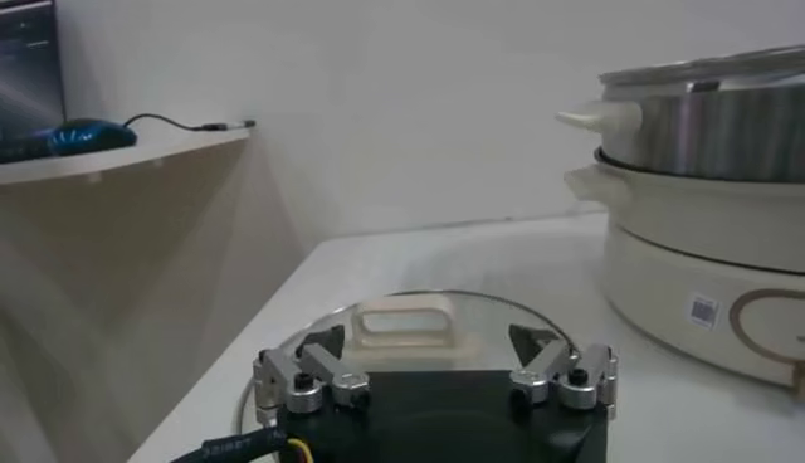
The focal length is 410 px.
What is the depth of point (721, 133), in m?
0.26
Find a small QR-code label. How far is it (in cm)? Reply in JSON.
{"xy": [702, 313], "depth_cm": 29.4}
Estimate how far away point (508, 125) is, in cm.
64.8
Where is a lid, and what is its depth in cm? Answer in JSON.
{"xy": [781, 59], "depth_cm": 22.8}
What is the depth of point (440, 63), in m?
0.63
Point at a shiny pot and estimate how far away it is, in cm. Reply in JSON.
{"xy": [702, 117], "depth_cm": 26.3}
